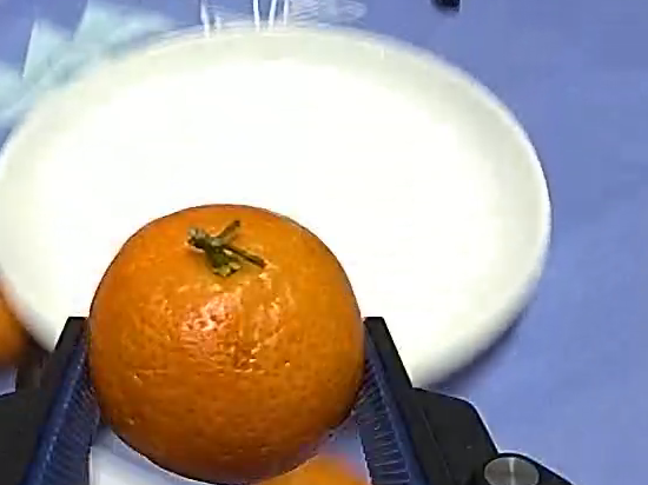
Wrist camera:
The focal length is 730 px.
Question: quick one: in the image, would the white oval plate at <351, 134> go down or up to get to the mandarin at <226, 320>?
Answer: Down.

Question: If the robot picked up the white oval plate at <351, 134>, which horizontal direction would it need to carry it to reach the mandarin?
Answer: Left.

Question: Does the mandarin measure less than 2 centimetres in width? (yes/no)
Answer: No.

